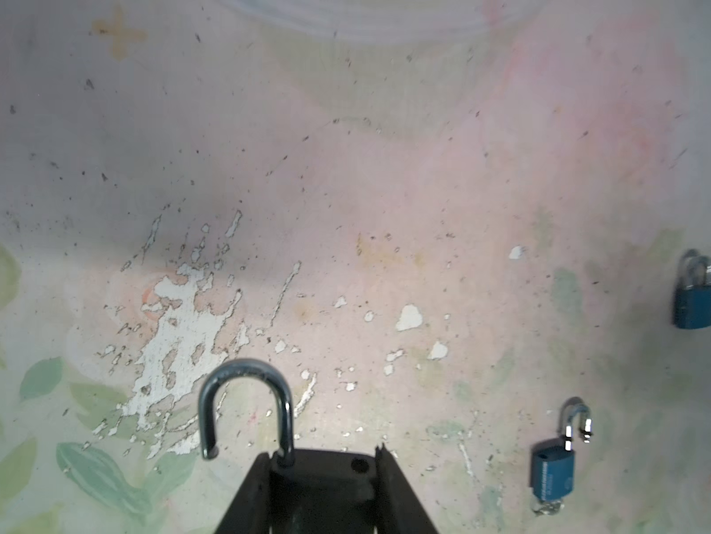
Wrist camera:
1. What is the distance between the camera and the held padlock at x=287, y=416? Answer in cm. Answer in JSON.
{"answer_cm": 8.9}
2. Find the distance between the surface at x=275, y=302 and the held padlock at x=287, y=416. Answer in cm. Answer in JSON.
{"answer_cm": 10.5}
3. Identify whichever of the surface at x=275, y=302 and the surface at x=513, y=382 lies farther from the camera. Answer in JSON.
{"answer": "surface at x=513, y=382"}
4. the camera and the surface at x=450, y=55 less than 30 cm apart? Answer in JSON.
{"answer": true}
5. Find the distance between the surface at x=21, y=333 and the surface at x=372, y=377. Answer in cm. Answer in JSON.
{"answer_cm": 20.9}
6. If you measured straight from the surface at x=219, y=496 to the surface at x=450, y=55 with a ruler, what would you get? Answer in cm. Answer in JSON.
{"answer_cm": 31.7}
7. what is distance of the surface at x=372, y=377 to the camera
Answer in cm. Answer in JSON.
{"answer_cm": 21.3}
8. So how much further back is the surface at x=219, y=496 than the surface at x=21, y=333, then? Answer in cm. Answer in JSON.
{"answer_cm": 3.9}
